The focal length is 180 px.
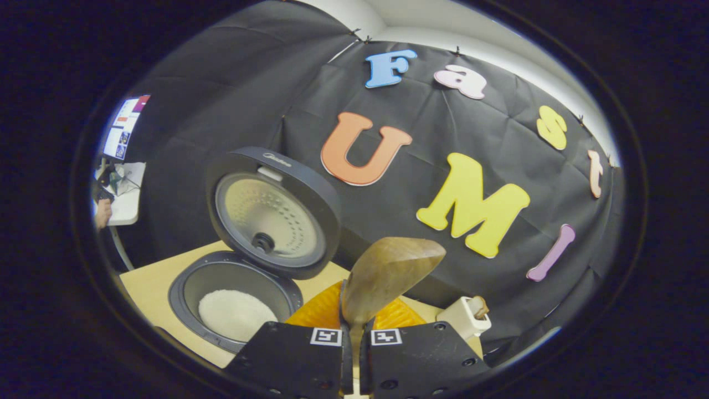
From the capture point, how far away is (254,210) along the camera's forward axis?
0.817ft

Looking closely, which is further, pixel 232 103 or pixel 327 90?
pixel 327 90

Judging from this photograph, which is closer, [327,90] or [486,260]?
[486,260]

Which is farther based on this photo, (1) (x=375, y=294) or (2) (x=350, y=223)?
(2) (x=350, y=223)

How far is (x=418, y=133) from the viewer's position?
0.62m

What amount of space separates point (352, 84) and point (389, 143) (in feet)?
1.42

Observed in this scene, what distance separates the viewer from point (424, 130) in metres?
0.62

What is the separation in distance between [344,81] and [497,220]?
980 mm

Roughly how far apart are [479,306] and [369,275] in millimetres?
680

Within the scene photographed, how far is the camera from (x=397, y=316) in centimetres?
8.2

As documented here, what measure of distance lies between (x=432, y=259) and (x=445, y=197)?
0.59 meters

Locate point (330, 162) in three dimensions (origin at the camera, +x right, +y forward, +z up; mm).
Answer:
(-106, 705, 190)

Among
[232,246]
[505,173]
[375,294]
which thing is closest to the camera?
[375,294]

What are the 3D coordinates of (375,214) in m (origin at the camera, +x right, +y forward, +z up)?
(0.069, 0.664, -0.046)

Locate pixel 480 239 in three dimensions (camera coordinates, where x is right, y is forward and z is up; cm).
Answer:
(44.7, 52.5, -14.7)

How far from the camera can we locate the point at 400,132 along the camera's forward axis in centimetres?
64.2

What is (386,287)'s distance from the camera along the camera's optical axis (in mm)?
70

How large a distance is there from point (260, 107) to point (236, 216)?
66.6 cm

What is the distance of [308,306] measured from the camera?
91mm

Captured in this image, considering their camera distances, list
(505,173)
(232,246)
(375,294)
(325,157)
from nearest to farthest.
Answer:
1. (375,294)
2. (232,246)
3. (505,173)
4. (325,157)

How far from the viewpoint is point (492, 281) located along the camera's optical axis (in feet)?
1.61

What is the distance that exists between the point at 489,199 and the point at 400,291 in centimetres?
63.7

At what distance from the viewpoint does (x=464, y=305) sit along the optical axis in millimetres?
470
